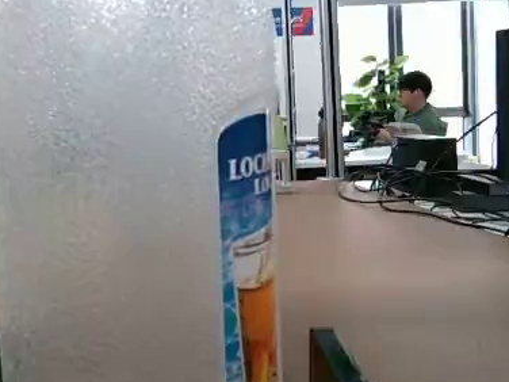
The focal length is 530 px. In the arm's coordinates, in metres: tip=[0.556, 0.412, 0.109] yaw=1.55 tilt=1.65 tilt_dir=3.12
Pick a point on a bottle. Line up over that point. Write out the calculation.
Bottle: at (127, 35)
Going straight down, the gripper lands: below the picture
Offset right in the picture ≈ -0.002 m
Offset up in the picture ≈ -0.026 m, after correcting for the viewing angle (in raw pixels, the point is above the landing spot)
Picture right, in the arm's axes = (cos(yaw), sin(yaw)) = (cos(1.55), sin(1.55)) = (0.021, 1.000)
Picture up, in the arm's axes = (-sin(yaw), cos(yaw)) = (-1.000, 0.021)
Move = offset right × picture right + offset up × picture up = -0.002 × (0.021, 1.000) + (-0.026) × (-1.000, 0.021) = (0.026, -0.003) m
New position = tip + move = (0.556, 0.412) + (0.026, -0.003) = (0.582, 0.409) m
Length of the move = √(0.026² + (-0.003)²) = 0.026 m
Lined up before the move (within 0.02 m)? 0.026 ≥ 0.02, so no
